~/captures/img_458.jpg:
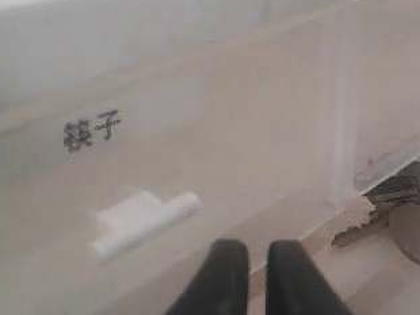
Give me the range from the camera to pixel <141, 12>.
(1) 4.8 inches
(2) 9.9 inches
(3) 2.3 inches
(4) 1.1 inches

1

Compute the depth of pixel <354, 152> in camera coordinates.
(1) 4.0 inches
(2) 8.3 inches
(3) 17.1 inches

2

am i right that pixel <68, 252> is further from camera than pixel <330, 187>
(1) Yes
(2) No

2

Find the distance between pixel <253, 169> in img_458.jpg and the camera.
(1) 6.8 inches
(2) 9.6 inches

1

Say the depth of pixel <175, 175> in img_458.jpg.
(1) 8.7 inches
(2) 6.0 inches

2

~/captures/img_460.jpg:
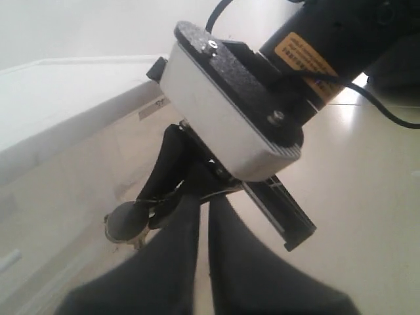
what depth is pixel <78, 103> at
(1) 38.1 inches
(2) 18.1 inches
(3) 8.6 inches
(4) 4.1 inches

3

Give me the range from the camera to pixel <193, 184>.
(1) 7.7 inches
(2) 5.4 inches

1

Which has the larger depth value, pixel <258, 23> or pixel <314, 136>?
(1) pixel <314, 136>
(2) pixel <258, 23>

2

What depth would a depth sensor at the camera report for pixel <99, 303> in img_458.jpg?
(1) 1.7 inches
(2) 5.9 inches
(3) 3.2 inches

2

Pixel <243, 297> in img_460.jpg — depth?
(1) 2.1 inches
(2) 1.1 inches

1

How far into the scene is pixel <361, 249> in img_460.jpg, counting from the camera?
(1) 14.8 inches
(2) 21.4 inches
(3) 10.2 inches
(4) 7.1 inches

1

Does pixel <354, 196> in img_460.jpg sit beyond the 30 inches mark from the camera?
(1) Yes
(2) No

2

